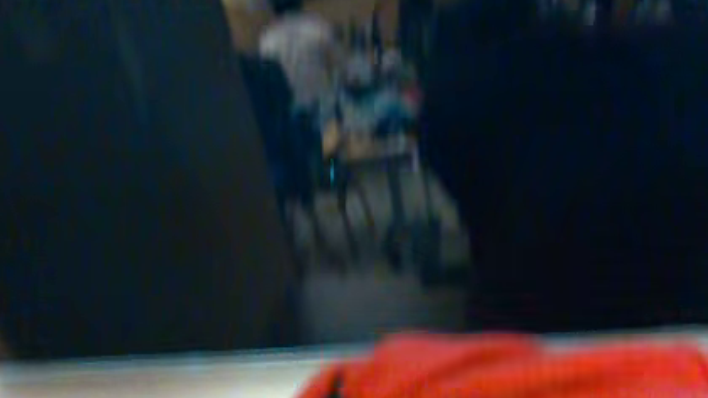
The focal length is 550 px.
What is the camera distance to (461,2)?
358 mm

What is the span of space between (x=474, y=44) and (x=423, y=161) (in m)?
0.09

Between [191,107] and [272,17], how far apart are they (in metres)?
0.10

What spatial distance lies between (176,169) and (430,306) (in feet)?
0.77

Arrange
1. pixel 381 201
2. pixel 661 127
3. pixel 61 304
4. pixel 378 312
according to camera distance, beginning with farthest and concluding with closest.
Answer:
pixel 61 304
pixel 378 312
pixel 381 201
pixel 661 127

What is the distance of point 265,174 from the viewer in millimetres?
433

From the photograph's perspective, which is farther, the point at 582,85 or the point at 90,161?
the point at 90,161

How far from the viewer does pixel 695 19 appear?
0.33 meters

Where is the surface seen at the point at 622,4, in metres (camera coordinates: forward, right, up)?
(0.339, 0.170, 0.123)

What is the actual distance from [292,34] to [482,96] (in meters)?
0.14

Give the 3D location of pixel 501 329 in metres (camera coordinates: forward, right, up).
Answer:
(0.438, 0.120, -0.106)

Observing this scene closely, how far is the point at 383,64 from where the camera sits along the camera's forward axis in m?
0.38

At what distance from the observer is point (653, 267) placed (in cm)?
39.4

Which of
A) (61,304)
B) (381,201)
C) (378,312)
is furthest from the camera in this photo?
(61,304)

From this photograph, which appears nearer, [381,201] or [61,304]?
[381,201]

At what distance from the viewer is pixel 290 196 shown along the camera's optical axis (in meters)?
0.44

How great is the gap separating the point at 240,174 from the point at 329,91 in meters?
0.10

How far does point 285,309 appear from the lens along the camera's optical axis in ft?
1.56

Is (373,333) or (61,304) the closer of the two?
(373,333)

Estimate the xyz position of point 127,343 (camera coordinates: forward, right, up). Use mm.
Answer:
(527, -215, -138)

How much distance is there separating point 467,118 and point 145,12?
247 mm

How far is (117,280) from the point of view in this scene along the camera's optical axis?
1.648ft

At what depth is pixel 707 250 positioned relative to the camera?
38.1 cm
